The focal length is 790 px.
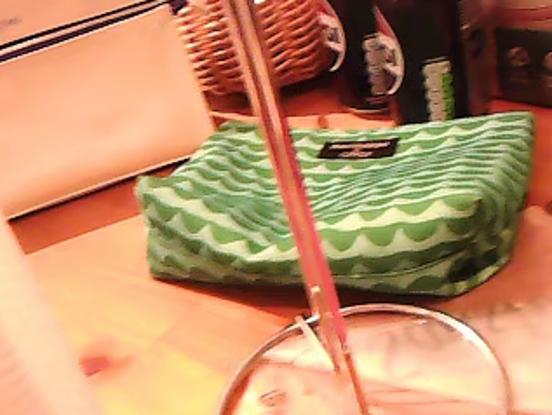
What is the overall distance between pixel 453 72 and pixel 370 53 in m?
0.072

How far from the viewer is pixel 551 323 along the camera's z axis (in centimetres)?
36.8

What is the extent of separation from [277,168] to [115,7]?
31.9 centimetres

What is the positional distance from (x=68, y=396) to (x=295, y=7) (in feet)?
1.316

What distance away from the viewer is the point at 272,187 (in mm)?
506

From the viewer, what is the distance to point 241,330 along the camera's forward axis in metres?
0.423

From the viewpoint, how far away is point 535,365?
1.148 feet

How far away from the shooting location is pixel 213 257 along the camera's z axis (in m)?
0.427

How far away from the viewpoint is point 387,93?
55.6 centimetres

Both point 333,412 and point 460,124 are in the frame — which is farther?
point 460,124

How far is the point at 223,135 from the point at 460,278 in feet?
0.697

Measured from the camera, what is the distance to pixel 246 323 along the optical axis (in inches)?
16.77

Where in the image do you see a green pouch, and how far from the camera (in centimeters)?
(336, 197), 45.1 centimeters

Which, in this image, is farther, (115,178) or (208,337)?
(115,178)

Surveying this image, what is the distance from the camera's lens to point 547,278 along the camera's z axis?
0.396m

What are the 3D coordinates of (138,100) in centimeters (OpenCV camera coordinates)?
(-9.6, -7.5, 57.1)

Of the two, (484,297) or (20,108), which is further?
(20,108)

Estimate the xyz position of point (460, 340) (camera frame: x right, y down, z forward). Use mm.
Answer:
(90, 64, 375)
